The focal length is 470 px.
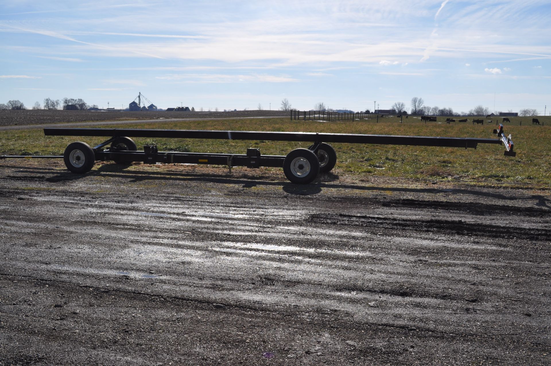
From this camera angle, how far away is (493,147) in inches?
918

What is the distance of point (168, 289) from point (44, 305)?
1.18 m

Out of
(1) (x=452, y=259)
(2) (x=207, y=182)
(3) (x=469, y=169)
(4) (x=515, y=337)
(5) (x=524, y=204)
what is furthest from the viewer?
(3) (x=469, y=169)

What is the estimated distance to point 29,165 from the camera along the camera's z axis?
13797mm

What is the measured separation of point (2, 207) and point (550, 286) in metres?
8.57

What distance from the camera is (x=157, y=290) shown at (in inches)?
190

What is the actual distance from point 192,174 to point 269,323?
8.78 m

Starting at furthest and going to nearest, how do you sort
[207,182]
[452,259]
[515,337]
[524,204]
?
[207,182] → [524,204] → [452,259] → [515,337]

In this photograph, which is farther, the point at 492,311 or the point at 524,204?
the point at 524,204

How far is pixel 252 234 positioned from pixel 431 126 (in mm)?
53416

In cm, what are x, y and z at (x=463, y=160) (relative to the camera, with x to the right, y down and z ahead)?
(684, -80, 1700)

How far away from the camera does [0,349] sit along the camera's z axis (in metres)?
3.76

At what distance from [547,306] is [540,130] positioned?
1855 inches

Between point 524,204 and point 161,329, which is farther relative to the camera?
point 524,204

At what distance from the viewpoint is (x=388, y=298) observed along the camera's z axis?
4652 mm

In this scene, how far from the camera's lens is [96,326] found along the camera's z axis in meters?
4.10

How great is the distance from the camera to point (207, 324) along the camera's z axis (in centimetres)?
413

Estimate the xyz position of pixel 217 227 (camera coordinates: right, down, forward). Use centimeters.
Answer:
(-89, 68, 721)

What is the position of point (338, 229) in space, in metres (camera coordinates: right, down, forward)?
(0.95, 0.71, 7.08)

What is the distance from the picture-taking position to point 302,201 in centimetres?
914

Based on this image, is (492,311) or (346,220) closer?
(492,311)

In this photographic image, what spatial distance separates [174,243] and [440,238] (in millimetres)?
3739

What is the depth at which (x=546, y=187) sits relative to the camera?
10719mm
